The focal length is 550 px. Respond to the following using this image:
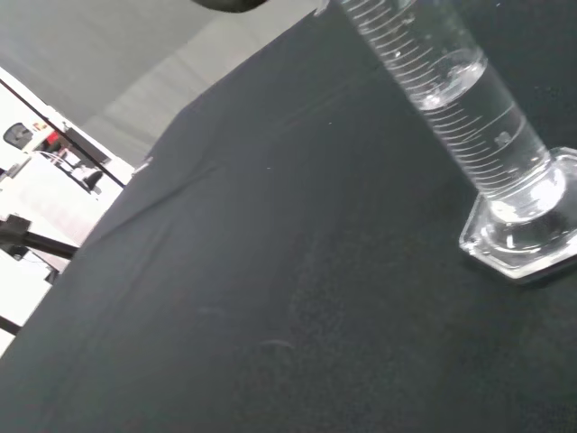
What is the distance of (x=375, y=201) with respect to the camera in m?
0.299

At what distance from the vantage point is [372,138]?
0.357 m

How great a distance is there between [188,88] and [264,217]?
1933 millimetres

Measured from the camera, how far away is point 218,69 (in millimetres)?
2085

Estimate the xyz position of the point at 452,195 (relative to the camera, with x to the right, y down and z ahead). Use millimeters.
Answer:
(75, -10, 257)

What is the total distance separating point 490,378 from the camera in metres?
0.177

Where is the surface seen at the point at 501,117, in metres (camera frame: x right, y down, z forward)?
(0.068, -0.032, 0.179)

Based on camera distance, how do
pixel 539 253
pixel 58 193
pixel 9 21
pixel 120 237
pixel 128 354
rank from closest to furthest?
pixel 539 253 < pixel 128 354 < pixel 120 237 < pixel 9 21 < pixel 58 193

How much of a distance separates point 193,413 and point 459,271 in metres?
0.151

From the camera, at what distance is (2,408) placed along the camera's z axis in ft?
1.595

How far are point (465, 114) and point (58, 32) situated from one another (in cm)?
230.9

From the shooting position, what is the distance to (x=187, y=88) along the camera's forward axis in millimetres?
2215

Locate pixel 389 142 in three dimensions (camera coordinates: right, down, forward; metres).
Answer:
(0.060, -0.046, 0.336)

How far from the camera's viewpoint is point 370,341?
0.741 feet

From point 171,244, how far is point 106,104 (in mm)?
2133

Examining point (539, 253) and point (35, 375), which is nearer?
point (539, 253)

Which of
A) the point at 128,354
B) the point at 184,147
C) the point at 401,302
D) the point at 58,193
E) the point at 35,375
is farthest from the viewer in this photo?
the point at 58,193

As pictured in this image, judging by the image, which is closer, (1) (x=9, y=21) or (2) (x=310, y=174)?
(2) (x=310, y=174)

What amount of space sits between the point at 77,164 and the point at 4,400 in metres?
4.724

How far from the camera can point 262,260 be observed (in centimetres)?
34.3

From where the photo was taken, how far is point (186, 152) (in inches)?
27.24

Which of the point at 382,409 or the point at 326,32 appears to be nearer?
the point at 382,409

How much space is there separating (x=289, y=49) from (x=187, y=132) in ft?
0.614
